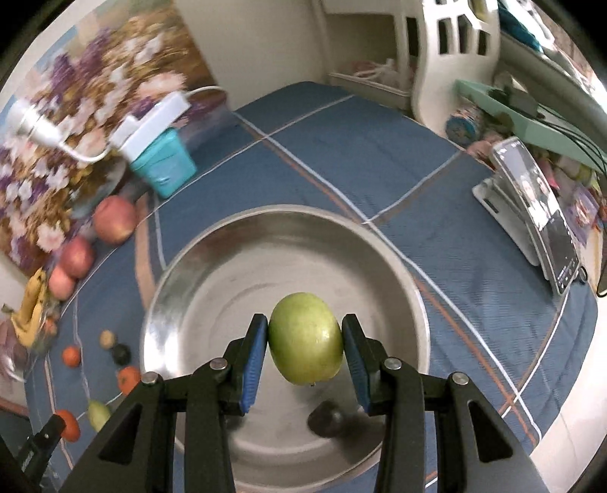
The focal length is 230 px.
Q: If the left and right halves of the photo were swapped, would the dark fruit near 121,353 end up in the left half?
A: no
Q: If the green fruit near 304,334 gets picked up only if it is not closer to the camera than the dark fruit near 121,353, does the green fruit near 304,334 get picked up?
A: no
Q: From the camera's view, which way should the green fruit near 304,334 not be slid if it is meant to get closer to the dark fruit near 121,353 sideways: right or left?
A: right
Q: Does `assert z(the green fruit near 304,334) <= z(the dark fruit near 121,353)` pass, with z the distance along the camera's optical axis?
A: yes
